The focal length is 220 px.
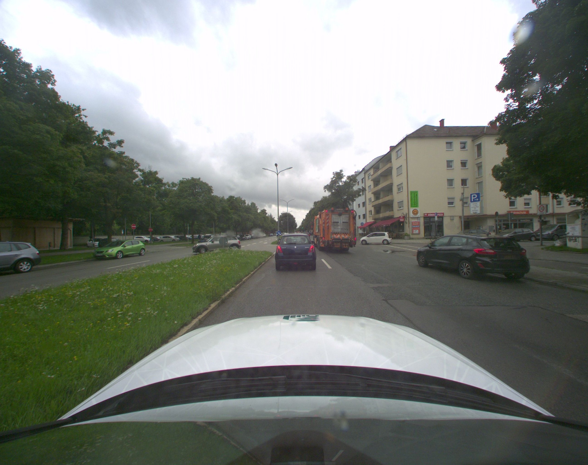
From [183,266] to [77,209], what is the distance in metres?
26.3

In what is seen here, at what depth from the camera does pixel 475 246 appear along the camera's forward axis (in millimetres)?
6952

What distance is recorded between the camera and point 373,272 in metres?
8.30

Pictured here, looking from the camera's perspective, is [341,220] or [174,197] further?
[174,197]

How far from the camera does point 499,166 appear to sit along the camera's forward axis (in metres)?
16.7

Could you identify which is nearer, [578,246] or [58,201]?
[578,246]

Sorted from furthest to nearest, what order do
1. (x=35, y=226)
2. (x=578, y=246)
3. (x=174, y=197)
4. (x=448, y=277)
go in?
(x=174, y=197)
(x=35, y=226)
(x=578, y=246)
(x=448, y=277)

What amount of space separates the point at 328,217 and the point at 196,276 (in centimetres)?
1095

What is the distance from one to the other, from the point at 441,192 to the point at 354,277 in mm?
32096

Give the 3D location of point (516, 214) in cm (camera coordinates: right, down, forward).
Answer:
(3031, -233, 3055)

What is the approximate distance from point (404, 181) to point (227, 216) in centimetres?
3294

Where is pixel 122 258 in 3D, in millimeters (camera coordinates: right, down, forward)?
(-13926, 2132, 17481)

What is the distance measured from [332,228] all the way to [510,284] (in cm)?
986

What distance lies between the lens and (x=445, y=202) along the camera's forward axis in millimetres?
32149

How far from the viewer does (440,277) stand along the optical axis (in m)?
7.24

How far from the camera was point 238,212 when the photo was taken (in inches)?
2147

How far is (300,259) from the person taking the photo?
8673mm

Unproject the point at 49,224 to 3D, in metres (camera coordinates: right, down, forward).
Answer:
(-29.49, -0.79, 26.08)

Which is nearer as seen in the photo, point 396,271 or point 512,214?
point 396,271

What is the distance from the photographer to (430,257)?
352 inches

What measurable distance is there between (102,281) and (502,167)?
24099 millimetres

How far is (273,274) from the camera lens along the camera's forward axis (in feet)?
26.7

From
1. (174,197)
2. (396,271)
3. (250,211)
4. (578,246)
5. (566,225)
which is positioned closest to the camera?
(396,271)
